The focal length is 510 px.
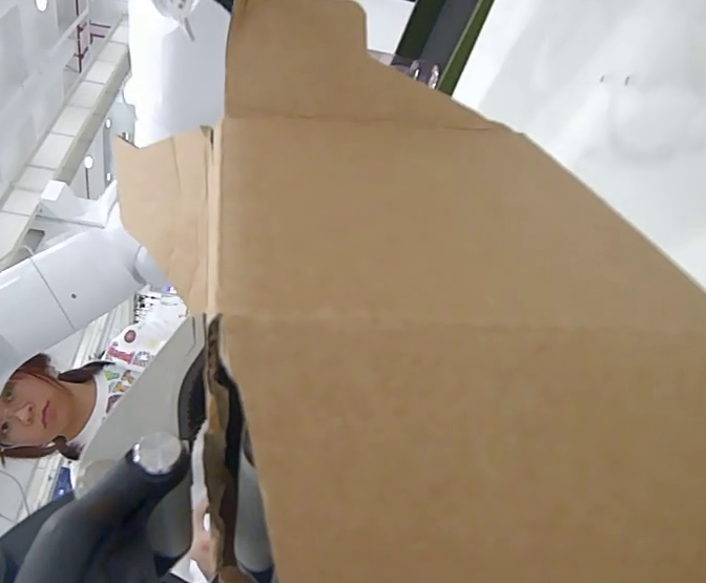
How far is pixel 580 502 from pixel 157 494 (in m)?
0.059

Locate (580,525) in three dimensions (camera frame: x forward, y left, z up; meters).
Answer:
(0.061, -0.026, -0.027)

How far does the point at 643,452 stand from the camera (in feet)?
0.222

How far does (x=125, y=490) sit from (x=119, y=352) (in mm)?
863

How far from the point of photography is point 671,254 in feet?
0.891

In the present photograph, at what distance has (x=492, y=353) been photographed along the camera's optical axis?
0.070 m

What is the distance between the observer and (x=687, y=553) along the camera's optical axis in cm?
6.3

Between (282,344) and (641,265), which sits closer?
(282,344)

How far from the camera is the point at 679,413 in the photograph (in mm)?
72

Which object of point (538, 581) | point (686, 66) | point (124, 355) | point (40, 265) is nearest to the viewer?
point (538, 581)

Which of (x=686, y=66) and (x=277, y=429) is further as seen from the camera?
(x=686, y=66)

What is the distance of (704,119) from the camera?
0.261 m

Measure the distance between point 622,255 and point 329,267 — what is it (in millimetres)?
53

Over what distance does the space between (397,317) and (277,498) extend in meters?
0.029

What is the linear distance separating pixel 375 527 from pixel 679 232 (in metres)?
0.269

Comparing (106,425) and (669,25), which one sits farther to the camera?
(669,25)

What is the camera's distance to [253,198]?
0.300ft

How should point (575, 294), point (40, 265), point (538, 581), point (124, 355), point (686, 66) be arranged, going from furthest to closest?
point (124, 355), point (40, 265), point (686, 66), point (575, 294), point (538, 581)

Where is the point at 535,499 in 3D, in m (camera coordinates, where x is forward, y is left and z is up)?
(0.061, -0.021, -0.024)

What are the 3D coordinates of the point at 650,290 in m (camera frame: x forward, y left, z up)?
(0.088, -0.046, 0.000)

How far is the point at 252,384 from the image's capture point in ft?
0.195

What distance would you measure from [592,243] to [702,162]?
20.8 cm

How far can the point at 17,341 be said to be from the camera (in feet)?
1.375
